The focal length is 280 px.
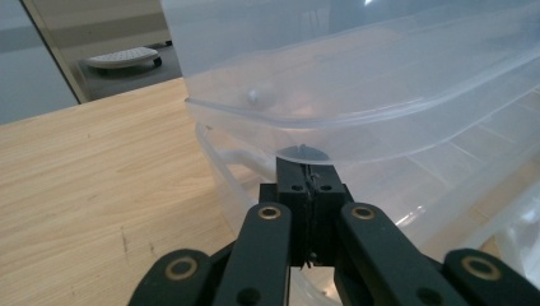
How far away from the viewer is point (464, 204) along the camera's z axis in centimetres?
27.1

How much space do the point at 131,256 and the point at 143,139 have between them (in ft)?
0.55

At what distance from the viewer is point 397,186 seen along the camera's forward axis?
288mm

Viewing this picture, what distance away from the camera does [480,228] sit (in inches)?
9.70

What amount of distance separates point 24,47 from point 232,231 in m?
1.30

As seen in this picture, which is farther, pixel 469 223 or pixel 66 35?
pixel 66 35

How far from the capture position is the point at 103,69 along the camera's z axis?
180.7 cm

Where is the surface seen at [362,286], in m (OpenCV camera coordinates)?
(0.022, 0.032, 0.067)

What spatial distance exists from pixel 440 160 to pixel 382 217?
299 millimetres

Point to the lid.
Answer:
(357, 77)

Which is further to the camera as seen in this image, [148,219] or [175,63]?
[175,63]

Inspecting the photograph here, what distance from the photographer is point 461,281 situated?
0.173ft

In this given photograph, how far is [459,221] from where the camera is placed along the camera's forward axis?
0.843ft

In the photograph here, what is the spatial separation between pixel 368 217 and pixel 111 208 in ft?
0.93

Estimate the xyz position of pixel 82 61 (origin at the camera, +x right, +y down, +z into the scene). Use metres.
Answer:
(-1.207, -0.580, 1.756)

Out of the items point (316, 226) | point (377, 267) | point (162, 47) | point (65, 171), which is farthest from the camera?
point (162, 47)

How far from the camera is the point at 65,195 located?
0.29 meters

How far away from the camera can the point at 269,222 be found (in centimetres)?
7.0
